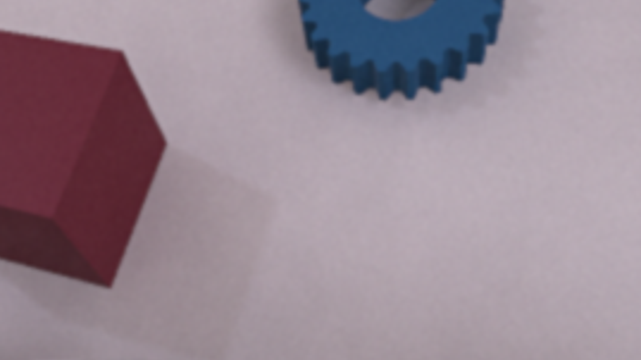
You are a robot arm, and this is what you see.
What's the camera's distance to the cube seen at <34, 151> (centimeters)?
12.7cm
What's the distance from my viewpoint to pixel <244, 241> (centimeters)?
14.8cm
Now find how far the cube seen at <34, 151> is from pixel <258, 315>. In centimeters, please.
4.2cm
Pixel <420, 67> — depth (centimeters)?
15.2cm
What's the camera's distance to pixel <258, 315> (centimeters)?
14.2cm
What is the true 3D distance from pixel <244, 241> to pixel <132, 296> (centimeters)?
2.0cm
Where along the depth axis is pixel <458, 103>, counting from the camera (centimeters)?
15.6cm
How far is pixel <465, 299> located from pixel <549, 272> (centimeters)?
1.2cm
